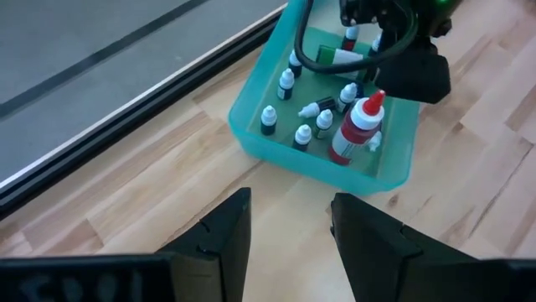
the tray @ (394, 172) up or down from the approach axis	down
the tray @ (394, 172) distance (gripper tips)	20.9 centimetres
